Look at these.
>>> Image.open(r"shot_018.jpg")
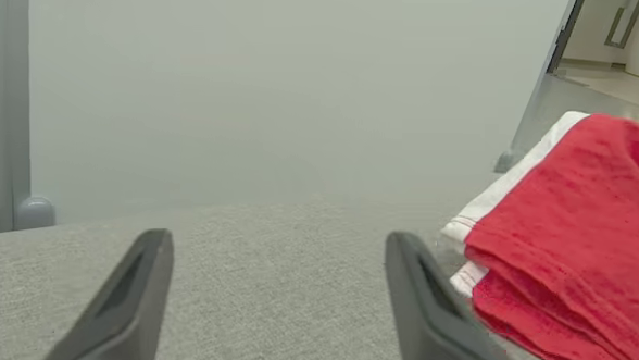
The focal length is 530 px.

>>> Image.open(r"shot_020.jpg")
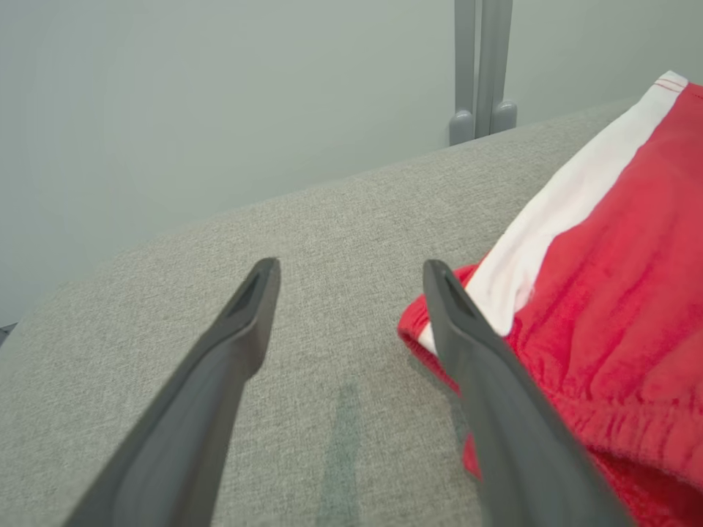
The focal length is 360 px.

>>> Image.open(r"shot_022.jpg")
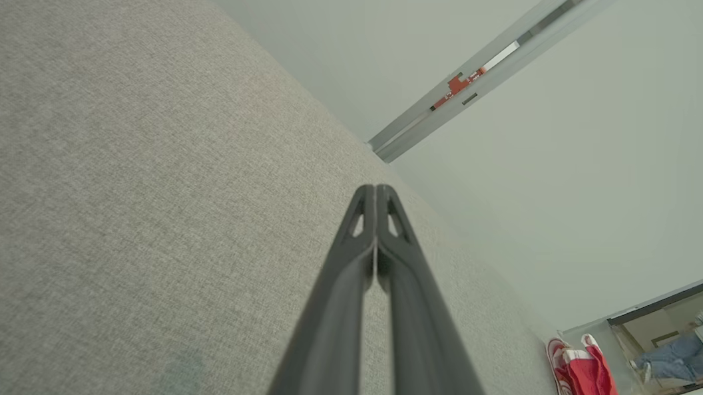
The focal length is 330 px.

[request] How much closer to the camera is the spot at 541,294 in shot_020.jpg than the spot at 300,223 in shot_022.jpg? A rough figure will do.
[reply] 0.12 m
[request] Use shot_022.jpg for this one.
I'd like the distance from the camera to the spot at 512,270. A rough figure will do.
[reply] 0.94 m
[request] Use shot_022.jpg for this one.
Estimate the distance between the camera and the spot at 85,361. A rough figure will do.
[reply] 0.13 m
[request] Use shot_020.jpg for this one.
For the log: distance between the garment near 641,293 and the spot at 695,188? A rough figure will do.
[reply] 0.08 m
